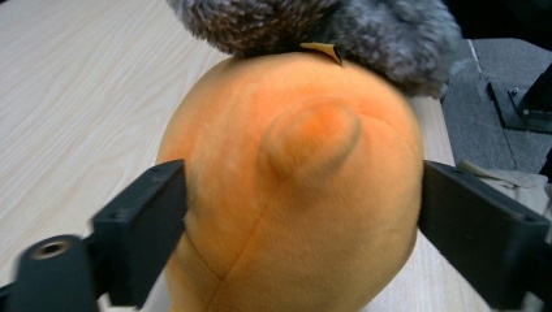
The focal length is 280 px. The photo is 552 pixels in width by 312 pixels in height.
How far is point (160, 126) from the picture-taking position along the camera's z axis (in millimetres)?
229

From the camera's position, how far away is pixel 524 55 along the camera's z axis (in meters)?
1.354

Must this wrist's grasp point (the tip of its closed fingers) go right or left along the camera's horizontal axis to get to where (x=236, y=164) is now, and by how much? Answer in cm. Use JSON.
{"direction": "left", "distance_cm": 2.1}

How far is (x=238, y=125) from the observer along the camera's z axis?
79 mm

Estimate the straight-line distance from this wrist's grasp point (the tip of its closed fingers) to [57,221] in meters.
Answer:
0.166

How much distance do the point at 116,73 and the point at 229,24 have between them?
24.6 cm

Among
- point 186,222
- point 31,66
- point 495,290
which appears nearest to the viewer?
point 495,290

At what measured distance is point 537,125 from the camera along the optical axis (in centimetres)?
104.8

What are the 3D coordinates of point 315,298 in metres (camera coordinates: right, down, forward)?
(0.011, 0.040, 0.077)

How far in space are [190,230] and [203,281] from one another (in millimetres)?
16

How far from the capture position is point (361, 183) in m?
0.072

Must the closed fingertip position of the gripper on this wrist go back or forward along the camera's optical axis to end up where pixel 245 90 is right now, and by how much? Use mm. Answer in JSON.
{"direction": "back", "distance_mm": 19}

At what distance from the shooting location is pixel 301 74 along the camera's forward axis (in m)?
0.089

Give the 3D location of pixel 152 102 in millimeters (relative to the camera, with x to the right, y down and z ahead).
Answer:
(-109, -48, 251)

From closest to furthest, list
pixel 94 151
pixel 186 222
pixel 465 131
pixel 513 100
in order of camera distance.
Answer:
pixel 186 222 → pixel 94 151 → pixel 465 131 → pixel 513 100

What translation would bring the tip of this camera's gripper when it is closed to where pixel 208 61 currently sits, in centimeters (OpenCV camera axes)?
(-7.8, -10.3, 17.6)

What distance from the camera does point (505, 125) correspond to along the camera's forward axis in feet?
3.486

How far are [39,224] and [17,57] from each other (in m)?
0.249

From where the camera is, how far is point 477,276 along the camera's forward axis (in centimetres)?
7.0

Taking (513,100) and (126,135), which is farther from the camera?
(513,100)

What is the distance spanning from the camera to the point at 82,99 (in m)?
0.259

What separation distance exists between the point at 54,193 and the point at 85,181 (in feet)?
0.067

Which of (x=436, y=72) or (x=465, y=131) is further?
(x=465, y=131)

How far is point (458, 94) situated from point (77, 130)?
1.382 metres

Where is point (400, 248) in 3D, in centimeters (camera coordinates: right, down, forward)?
(3.7, 2.8, 8.2)

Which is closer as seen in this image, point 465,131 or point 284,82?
point 284,82

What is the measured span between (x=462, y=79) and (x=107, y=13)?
1.395m
